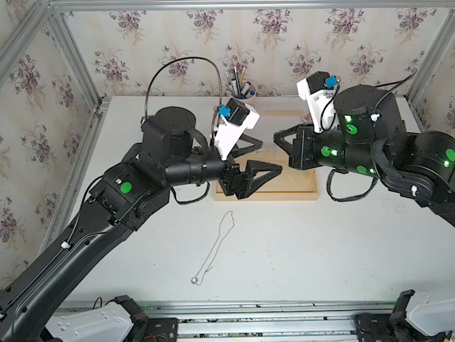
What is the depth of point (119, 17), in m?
1.017
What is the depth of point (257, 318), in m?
0.785
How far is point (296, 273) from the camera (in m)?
0.838
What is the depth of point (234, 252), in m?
0.876
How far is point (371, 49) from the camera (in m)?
1.136
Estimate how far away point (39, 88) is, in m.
0.946
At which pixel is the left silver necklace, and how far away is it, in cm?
(226, 223), 92.3 cm
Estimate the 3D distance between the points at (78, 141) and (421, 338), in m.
1.111
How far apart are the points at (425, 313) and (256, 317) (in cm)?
36.9
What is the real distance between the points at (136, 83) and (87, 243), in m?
0.882
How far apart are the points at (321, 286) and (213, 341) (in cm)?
28.5
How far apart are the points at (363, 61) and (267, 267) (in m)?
0.767
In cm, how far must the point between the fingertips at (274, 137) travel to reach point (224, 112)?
13.2
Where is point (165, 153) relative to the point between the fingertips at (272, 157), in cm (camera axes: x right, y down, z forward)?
-15.9, -1.7, -13.3
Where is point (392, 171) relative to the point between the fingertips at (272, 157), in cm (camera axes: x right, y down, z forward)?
12.8, 0.1, -19.0
